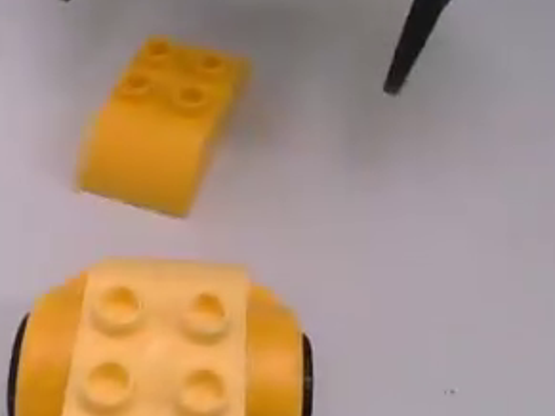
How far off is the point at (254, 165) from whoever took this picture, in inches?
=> ~8.9 in.
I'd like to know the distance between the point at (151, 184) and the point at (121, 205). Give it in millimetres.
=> ~12 mm.
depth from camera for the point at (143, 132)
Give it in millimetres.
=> ~201 mm.
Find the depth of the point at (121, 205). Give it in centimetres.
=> ~20.8 cm.
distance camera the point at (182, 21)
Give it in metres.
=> ~0.270 m.
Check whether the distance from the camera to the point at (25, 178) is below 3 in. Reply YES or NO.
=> NO.
